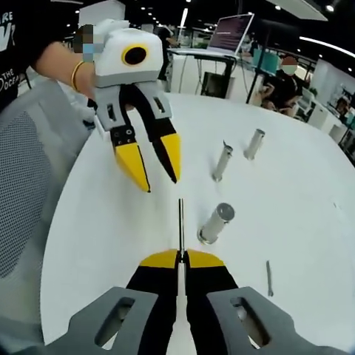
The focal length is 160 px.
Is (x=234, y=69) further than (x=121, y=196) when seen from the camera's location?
Yes

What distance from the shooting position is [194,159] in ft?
0.903

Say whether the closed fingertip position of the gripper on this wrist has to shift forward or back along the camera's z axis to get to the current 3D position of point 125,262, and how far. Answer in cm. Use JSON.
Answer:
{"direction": "forward", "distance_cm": 2.7}

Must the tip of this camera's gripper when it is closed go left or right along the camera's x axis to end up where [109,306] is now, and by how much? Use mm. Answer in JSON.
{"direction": "left", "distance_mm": 28}

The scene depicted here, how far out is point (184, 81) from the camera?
5.600 feet

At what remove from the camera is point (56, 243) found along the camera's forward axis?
0.478 ft

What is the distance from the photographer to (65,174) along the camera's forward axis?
247 millimetres

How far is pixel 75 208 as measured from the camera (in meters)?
0.184

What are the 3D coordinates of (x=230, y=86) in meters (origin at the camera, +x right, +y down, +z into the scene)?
(0.712, -1.215, 1.760)

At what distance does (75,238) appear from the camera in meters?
0.158

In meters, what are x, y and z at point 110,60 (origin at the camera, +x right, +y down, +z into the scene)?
(-0.063, -0.113, 0.109)

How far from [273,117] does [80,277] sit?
710 mm

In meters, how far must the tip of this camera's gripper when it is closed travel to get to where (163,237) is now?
0.058

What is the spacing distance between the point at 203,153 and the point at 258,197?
128 mm

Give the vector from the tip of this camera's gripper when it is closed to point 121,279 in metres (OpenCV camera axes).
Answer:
(-0.063, 0.048, 0.013)

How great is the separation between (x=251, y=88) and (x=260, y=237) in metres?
1.884

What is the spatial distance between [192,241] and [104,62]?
0.721ft

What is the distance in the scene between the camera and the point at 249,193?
0.772 ft

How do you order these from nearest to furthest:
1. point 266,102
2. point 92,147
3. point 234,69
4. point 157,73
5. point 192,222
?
point 157,73, point 192,222, point 92,147, point 234,69, point 266,102

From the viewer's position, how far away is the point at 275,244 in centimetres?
17.9

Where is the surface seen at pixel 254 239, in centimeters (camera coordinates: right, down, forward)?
(10.7, 8.4, 18.4)

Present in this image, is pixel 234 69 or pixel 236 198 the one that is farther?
pixel 234 69

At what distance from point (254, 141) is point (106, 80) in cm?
26.3

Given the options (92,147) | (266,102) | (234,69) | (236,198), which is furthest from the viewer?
(266,102)

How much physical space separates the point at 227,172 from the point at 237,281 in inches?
6.99

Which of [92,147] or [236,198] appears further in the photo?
[92,147]

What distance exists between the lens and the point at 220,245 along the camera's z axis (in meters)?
0.178
